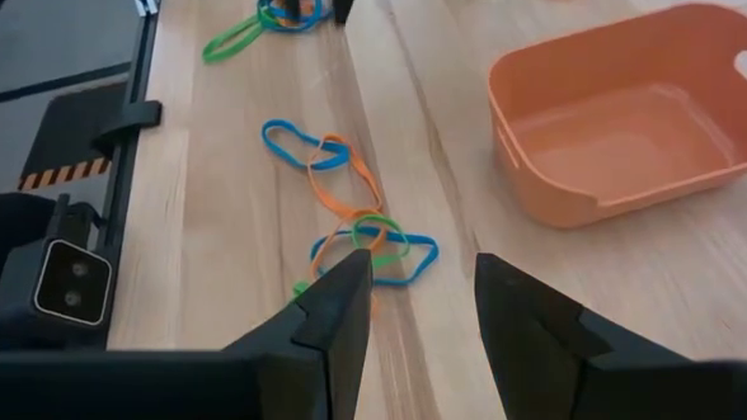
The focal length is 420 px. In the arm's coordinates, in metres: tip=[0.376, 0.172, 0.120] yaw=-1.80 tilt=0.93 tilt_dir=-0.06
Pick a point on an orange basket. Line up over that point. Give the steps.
Orange basket: pixel (642, 105)
Going straight down, the gripper lands at: (461, 357)
Error right in the image ≈ 0.136 m
Error up in the image ≈ 0.158 m
Image right, in the arm's axes = (cos(yaw), sin(yaw)) = (cos(-1.80), sin(-1.80)) = (-0.227, -0.974)
Image up, in the arm's axes = (-sin(yaw), cos(yaw)) = (0.974, -0.227)
Move = error right * image right + error up * image up = 0.136 * (-0.227, -0.974) + 0.158 * (0.974, -0.227) = (0.123, -0.168) m
Goal = tip + move = (0.376, 0.172) + (0.123, -0.168) = (0.499, 0.004) m
Distance to move = sqrt(0.123^2 + (-0.168)^2) = 0.208 m
Lined up before moving (within 0.02 m)? 0.208 >= 0.02, so no
